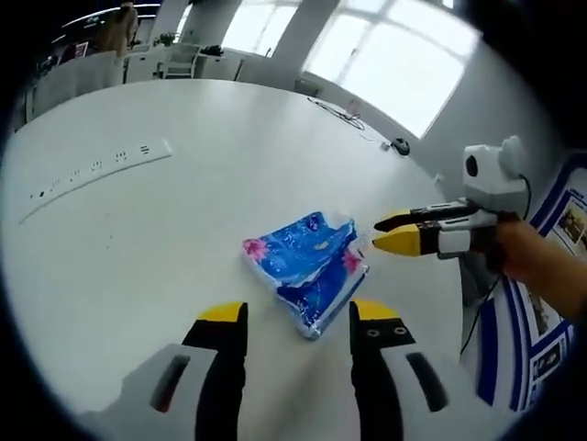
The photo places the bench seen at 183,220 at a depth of one hundred seventy-four millimetres.
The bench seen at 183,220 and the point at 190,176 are seventy-four millimetres apart.
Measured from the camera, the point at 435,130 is one thousand four hundred fifty-three millimetres away.
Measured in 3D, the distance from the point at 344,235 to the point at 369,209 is one hundred seventy-two millimetres.
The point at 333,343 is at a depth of one hundred fifty-three millimetres.
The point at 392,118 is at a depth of one thousand seven hundred two millimetres.
